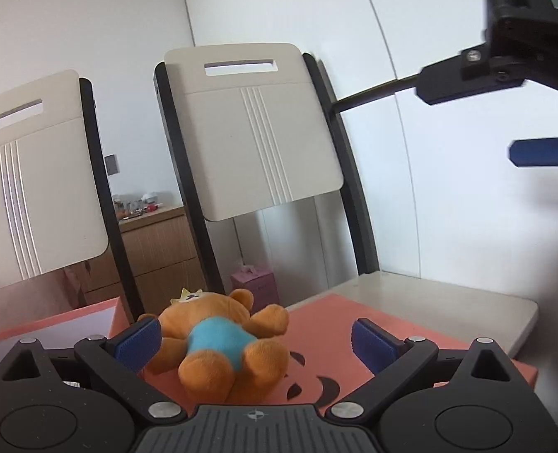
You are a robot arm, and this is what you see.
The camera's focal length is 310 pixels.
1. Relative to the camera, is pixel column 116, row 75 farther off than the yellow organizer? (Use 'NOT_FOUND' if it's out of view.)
NOT_FOUND
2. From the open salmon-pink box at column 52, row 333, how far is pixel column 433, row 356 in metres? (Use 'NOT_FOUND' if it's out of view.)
Roughly 0.473 metres.
